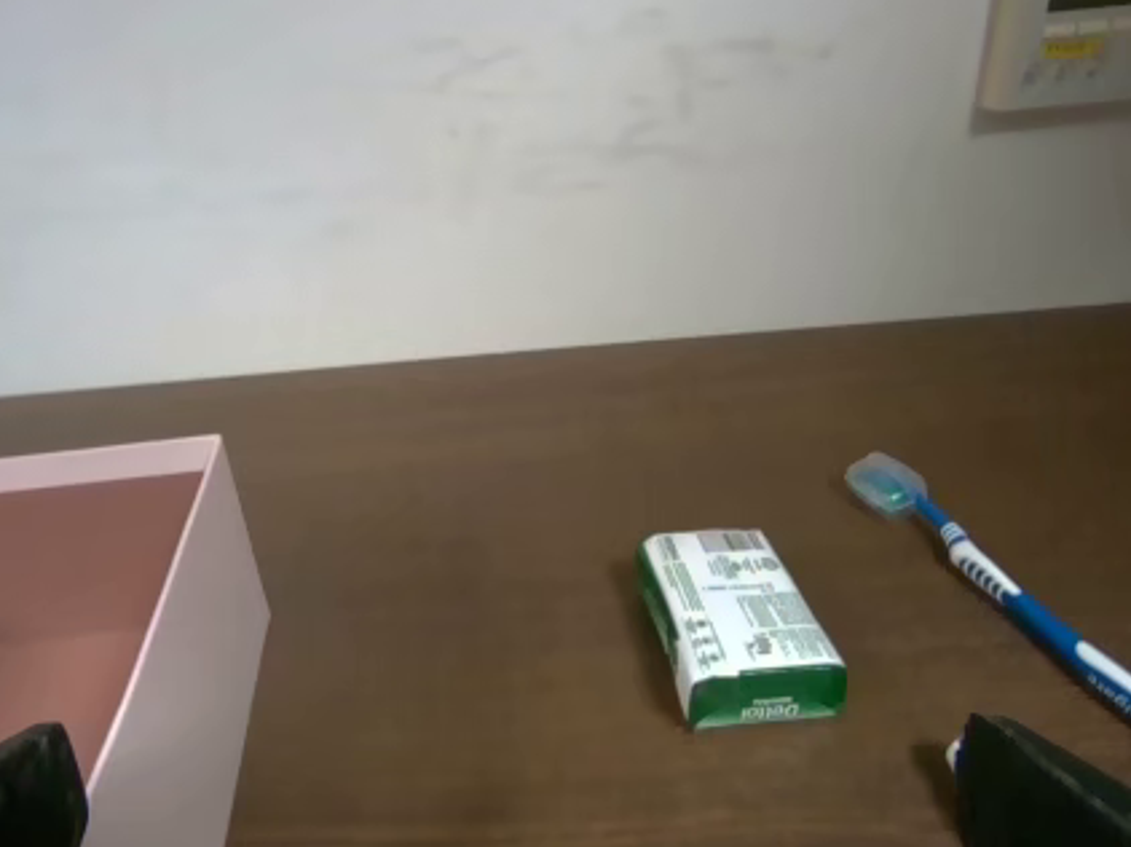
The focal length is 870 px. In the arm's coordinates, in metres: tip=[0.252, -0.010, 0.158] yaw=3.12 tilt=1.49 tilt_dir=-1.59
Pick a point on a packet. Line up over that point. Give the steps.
Packet: at (738, 625)
Going straight down, the gripper lands: below the image
Gap right in the image ~ 0.077 m
Gap up in the image ~ 0.182 m
Image right, in the arm's axes = (cos(yaw), sin(yaw)) = (cos(3.12), sin(3.12)) = (-1.000, 0.022)
Image up, in the arm's axes = (-sin(yaw), cos(yaw)) = (-0.022, -1.000)
Move = gap right * image right + gap up * image up = 0.077 * (-1.000, 0.022) + 0.182 * (-0.022, -1.000) = (-0.081, -0.180) m
Goal = tip + move = (0.252, -0.010) + (-0.081, -0.180) = (0.171, -0.190) m
Length of the move = sqrt((-0.081)**2 + (-0.180)**2) = 0.197 m
Already lined up (within 0.02 m)? 0.197 >= 0.02, so no
